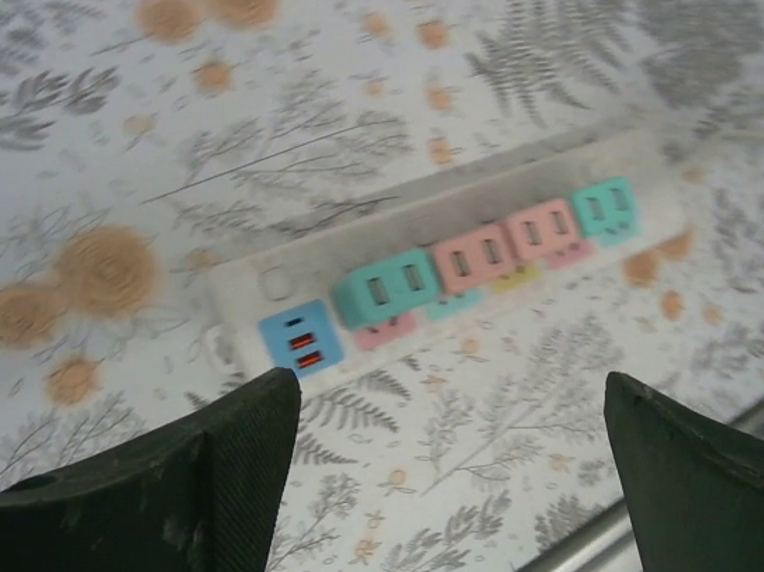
Suppose the blue USB block at column 398, row 283 gets towed away from the socket strip. Which side of the blue USB block at column 398, row 283 is at the front, right or left? Answer: right
Would a sleeve tailored to the socket strip be too loose on the blue USB block at column 398, row 283? Answer: yes
With the blue USB block at column 398, row 283 in the right hand and the socket strip in the left, each pinched across its width, which hand has the larger gap between its fingers, left arm or right arm? Answer: left arm
Seen from in front of a backlit sign showing this photo, does the blue USB block at column 398, row 283 appear to the left or right of the socket strip? Answer: right
